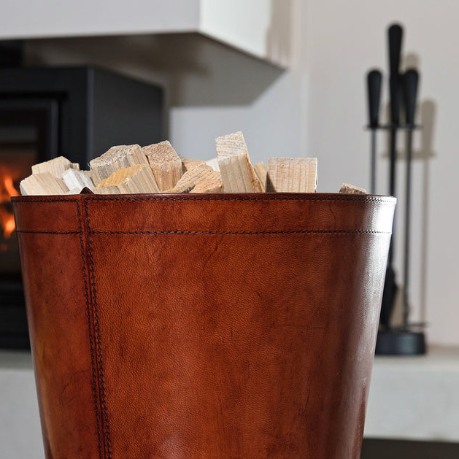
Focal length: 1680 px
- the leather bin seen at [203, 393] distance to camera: 4 feet
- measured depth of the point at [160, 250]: 4 feet
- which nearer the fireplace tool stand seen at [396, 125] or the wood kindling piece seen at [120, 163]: The wood kindling piece
